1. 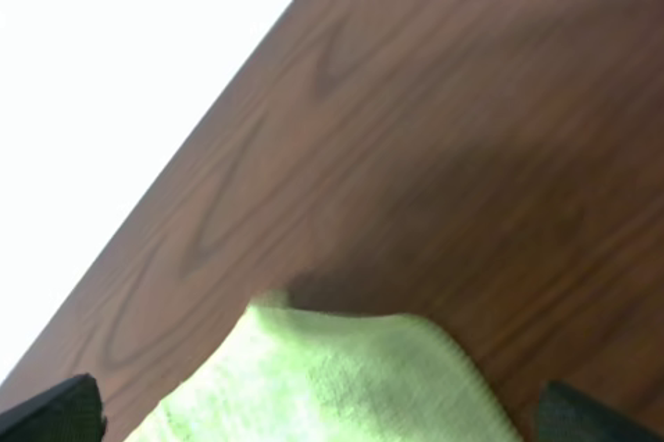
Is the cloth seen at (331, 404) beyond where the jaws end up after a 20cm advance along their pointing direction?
No
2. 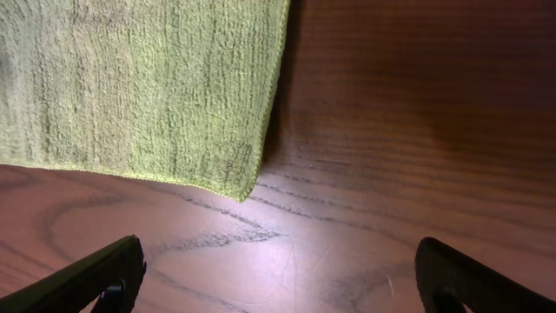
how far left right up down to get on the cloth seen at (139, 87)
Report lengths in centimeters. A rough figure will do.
The move is 8cm left and 4cm up.
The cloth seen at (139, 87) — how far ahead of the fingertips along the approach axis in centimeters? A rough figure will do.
Around 10cm to go.
